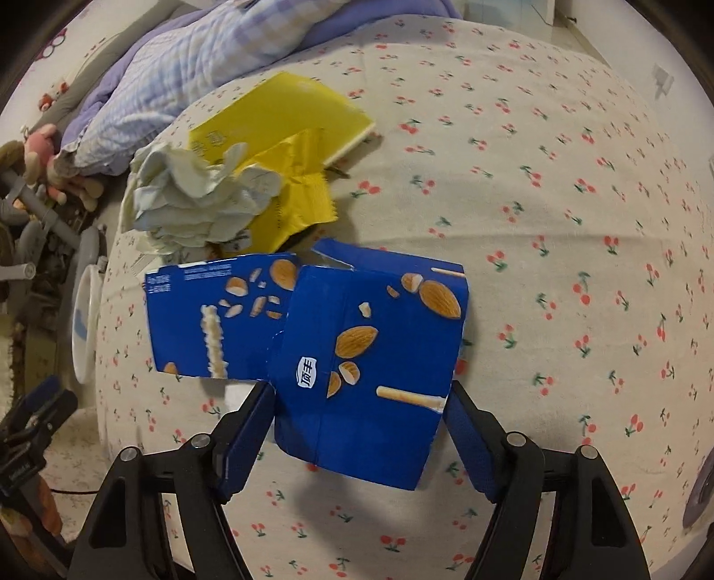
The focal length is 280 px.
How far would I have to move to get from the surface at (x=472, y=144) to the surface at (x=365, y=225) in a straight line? Somewhere around 9.6 cm.
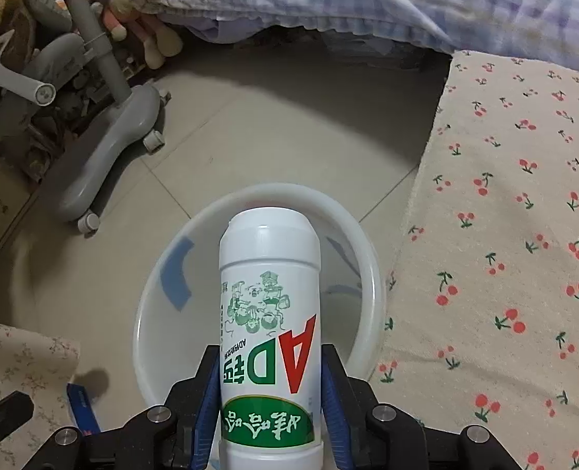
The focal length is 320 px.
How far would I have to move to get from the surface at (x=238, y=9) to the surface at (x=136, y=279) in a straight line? Somewhere around 72.6 cm.
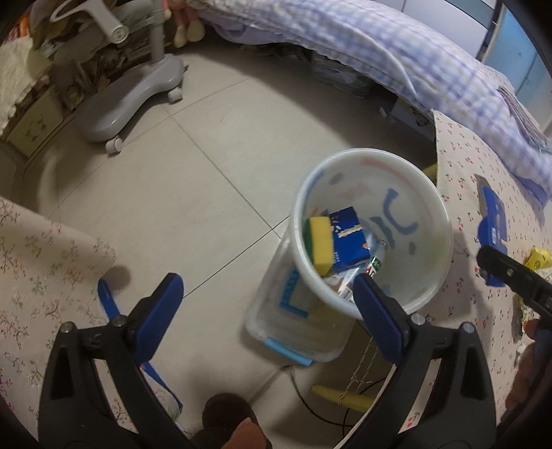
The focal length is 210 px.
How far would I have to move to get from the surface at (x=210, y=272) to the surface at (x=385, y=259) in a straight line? Somewhere around 36.9 cm.
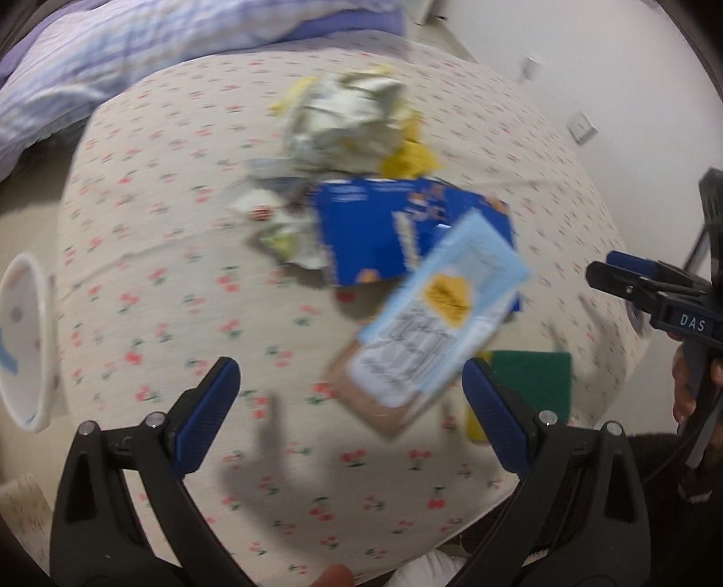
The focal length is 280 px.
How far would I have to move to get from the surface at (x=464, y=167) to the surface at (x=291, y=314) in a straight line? Somewhere around 21.8 cm.
